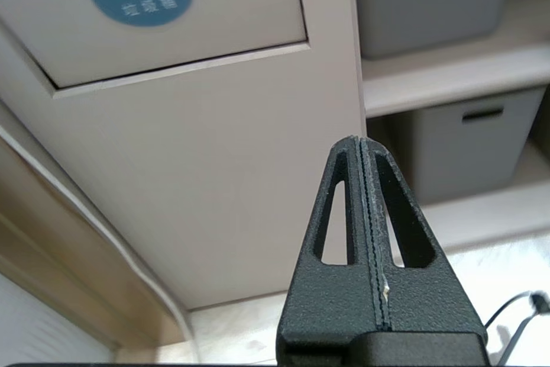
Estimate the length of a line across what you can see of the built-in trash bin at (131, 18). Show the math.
Actual span ≈ 30.0 cm
Endpoints: (1, 18), (303, 18)
Span in pixels = 303 - 1 = 302 px
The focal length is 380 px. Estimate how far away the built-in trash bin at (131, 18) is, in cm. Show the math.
Distance from the camera = focal length * actual span / span in pixels = 380 * 30.0 / 302 = 37.7 cm
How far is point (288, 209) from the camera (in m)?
0.632
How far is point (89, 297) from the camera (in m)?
0.632
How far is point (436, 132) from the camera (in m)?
0.715
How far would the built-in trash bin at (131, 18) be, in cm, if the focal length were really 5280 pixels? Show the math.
Distance from the camera = focal length * actual span / span in pixels = 5280 * 30.0 / 302 = 524.5 cm
